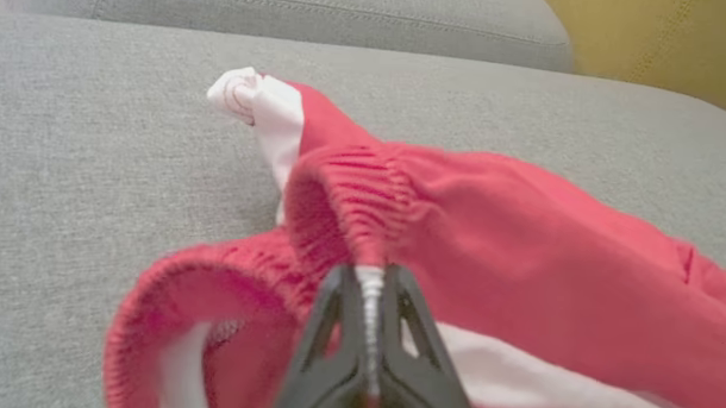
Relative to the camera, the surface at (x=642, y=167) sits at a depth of 397 mm.
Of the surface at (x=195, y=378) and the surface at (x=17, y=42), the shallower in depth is the surface at (x=195, y=378).
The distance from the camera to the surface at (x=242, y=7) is 496 mm.
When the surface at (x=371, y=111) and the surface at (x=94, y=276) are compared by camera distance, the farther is the surface at (x=371, y=111).
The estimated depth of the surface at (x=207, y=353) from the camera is 141 mm.
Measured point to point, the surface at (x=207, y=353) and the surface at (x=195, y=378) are 7 mm apart.
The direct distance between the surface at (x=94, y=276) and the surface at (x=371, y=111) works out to 182 mm.
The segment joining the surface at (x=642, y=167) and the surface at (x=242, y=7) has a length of 338 mm.
